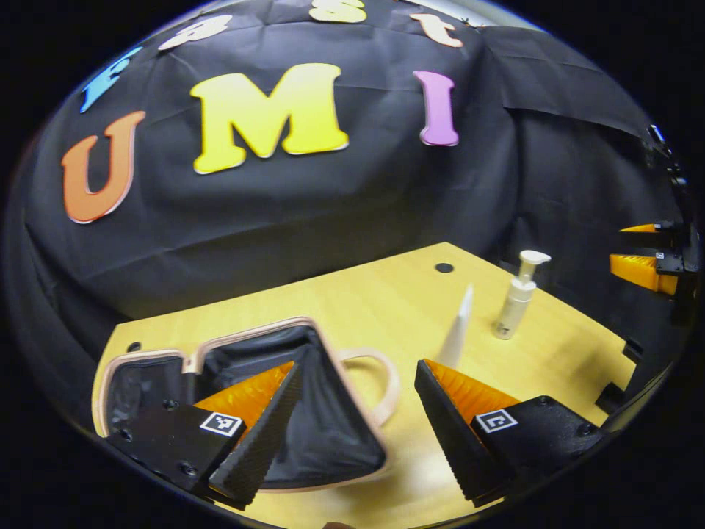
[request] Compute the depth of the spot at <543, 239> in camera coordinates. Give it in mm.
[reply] 597
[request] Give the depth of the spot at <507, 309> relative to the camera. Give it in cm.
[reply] 28.2
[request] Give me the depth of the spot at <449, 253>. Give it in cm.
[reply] 63.6
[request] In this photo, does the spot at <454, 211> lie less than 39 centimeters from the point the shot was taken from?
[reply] no
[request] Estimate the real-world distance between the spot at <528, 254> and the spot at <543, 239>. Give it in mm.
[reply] 555
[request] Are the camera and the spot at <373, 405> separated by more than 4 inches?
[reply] yes
